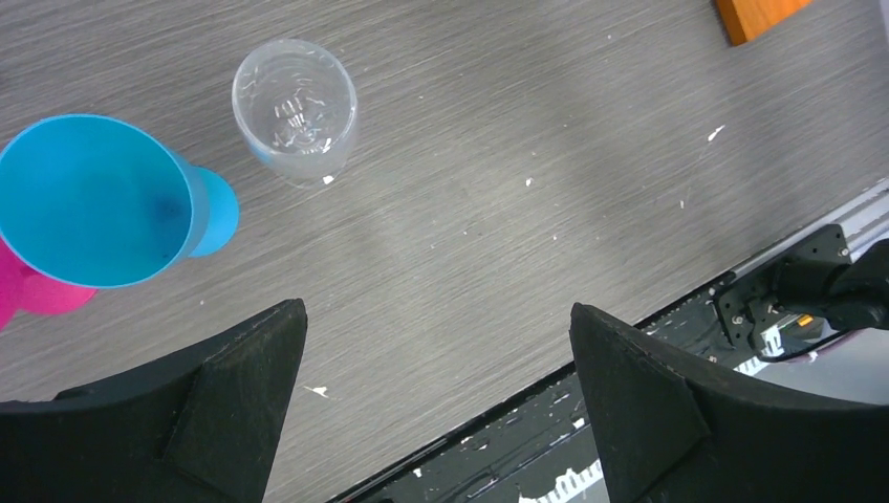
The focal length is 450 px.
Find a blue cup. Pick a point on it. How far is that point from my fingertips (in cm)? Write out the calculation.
Where the fingertips would meet: pixel (434, 308), depth ≈ 14.9 cm
Blue cup: pixel (112, 210), depth ≈ 28.6 cm
Ahead = object depth − fingertip depth = 28.6 − 14.9 = 13.7 cm
Right of the fingertips ≈ -20.9 cm
Down from the fingertips ≈ -4.6 cm
Total distance = √(ahead² + right² + down²) = √(13.7² + (-20.9)² + (-4.6)²) = 25.4 cm
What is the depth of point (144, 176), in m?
0.29
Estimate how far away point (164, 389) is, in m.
0.08
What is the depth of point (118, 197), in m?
0.29
